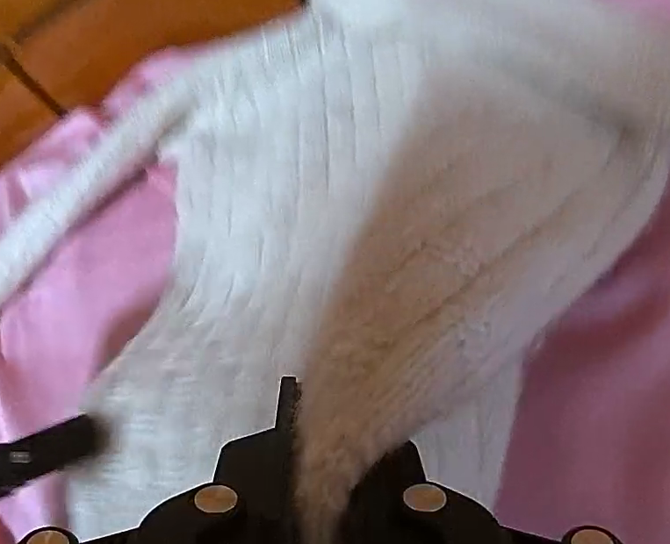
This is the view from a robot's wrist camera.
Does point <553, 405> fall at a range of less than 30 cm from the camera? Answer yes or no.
Yes

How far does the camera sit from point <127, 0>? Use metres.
Approximately 0.414 m

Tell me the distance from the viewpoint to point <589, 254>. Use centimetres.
Approximately 17.0 cm

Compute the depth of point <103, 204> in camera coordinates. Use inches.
Approximately 15.7 in

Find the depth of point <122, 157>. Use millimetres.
Approximately 389 mm

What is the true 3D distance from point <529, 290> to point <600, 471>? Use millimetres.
Approximately 67 mm

